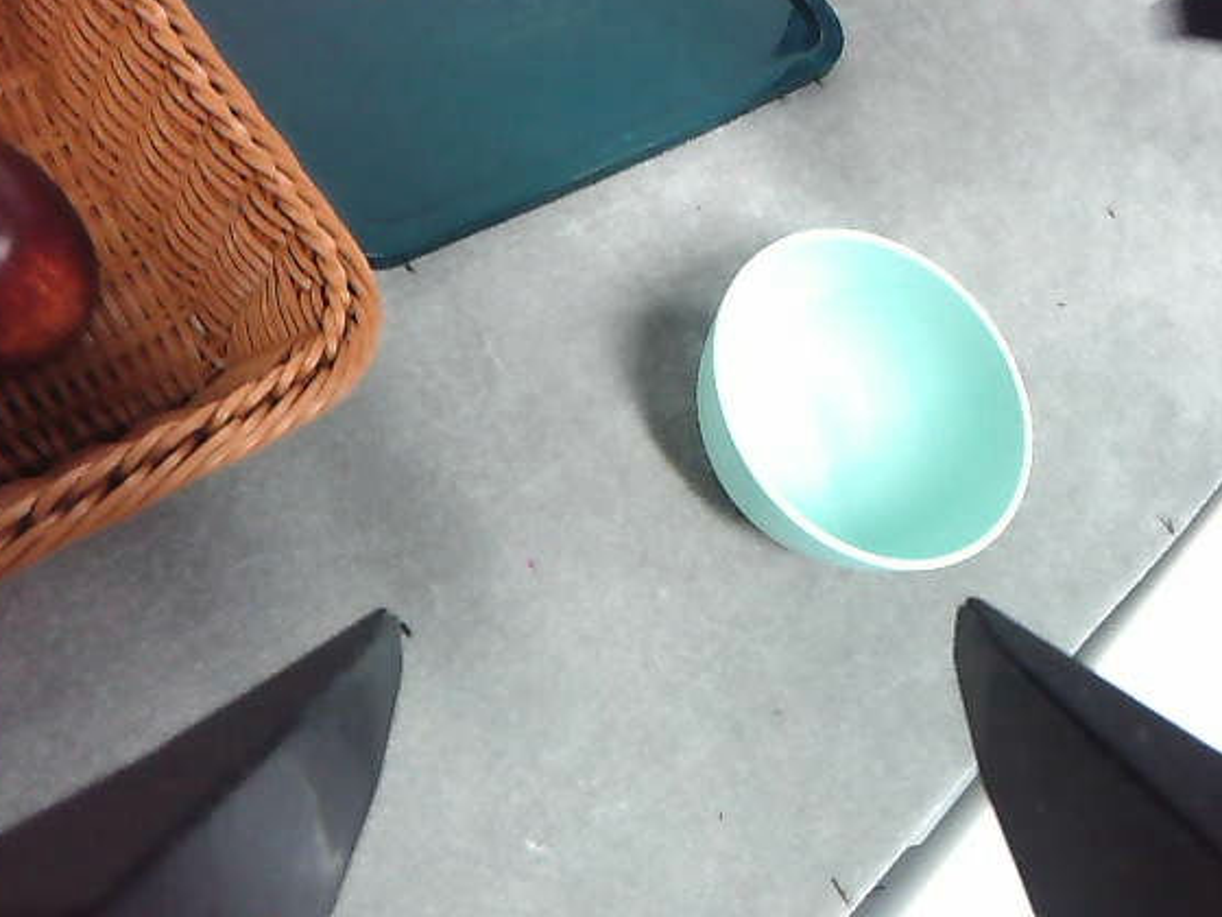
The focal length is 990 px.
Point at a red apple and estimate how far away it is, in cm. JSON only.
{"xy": [33, 263], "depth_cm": 23.7}
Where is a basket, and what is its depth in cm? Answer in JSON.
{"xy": [236, 322], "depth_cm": 28.6}
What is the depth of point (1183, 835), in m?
0.075
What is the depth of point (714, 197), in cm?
40.3
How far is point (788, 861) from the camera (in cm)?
31.3
